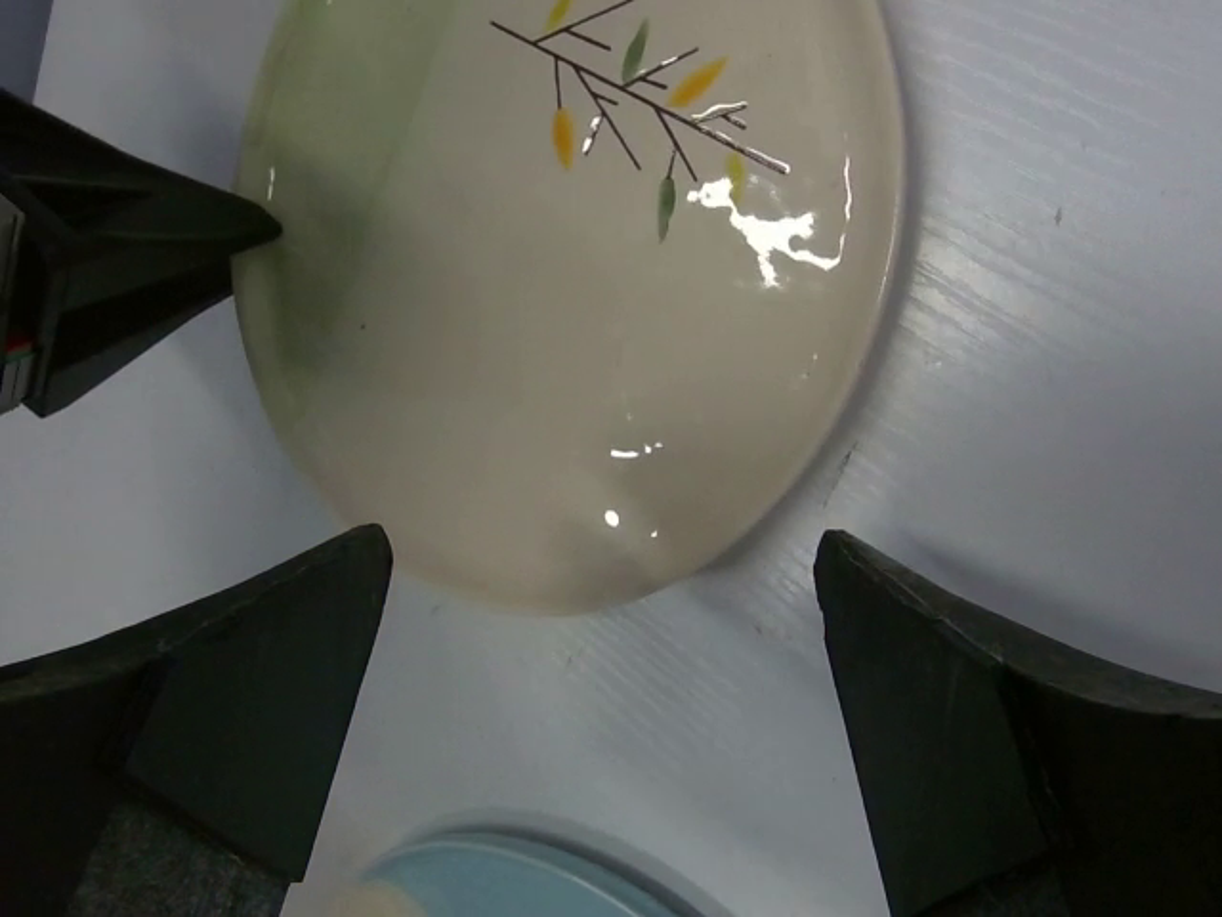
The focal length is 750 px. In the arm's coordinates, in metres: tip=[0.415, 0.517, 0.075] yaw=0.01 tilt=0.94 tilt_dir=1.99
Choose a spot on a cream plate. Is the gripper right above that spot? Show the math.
Cream plate: at (571, 287)
Where the gripper would land: (687, 524)
Error right in the image ≈ -0.031 m
Error up in the image ≈ 0.060 m
Image right, in the arm's axes = (cos(yaw), sin(yaw)) = (cos(0.01), sin(0.01)) = (1.000, 0.010)
Image up, in the arm's axes = (-sin(yaw), cos(yaw)) = (-0.010, 1.000)
Move = error right × image right + error up × image up = -0.031 × (1.000, 0.010) + 0.060 × (-0.010, 1.000) = (-0.032, 0.060) m
Target = tip + move = (0.415, 0.517) + (-0.032, 0.060) = (0.383, 0.577) m
Length of the move = √((-0.032)² + 0.060²) = 0.068 m
Lined up (within 0.02 m)? 0.068 ≥ 0.02, so no
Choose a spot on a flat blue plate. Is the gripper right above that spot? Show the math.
Flat blue plate: at (516, 883)
Where the gripper would land: (687, 524)
Error right in the image ≈ -0.057 m
Error up in the image ≈ -0.110 m
Image right, in the arm's axes = (cos(yaw), sin(yaw)) = (cos(0.01), sin(0.01)) = (1.000, 0.010)
Image up, in the arm's axes = (-sin(yaw), cos(yaw)) = (-0.010, 1.000)
Move = error right × image right + error up × image up = -0.057 × (1.000, 0.010) + (-0.110) × (-0.010, 1.000) = (-0.056, -0.111) m
Target = tip + move = (0.415, 0.517) + (-0.056, -0.111) = (0.359, 0.406) m
Length of the move = √((-0.056)² + (-0.111)²) = 0.124 m
Lined up (within 0.02 m)? 0.124 ≥ 0.02, so no
